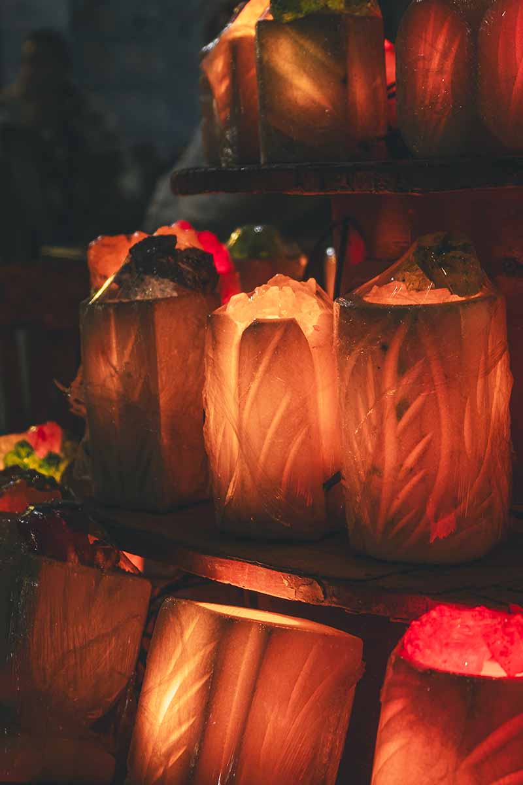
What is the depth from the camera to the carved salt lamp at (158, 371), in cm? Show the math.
Edge pixels: (155, 234), (138, 509)
Real size across the view ≈ 24.2 cm
Apparent size = √((155 - 138)² + (509 - 234)²) = 276 px
Focal length ≈ 1980 px
Distance from the camera = focal length × real size / apparent size = 1980 × 24.2 / 276 = 173.6 cm
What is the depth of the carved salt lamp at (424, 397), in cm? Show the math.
Edge pixels: (428, 235), (428, 562)
Real size across the view ≈ 25.7 cm
Apparent size = 562 - 235 = 327 px
Distance from the camera = focal length × real size / apparent size = 1980 × 25.7 / 327 = 155.6 cm
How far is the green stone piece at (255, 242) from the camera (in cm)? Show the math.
Edge pixels: (225, 243), (285, 242)
Real size across the view ≈ 6.1 cm
Apparent size = √((285 - 225)² + (243 - 242)²) = 60 px
Distance from the camera = focal length × real size / apparent size = 1980 × 6.1 / 60 = 201.3 cm
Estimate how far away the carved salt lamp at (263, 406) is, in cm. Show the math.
Edge pixels: (276, 275), (286, 538)
Real size across the view ≈ 21.8 cm
Apparent size = √((286 - 276)² + (538 - 275)²) = 263 px
Distance from the camera = focal length × real size / apparent size = 1980 × 21.8 / 263 = 164.1 cm
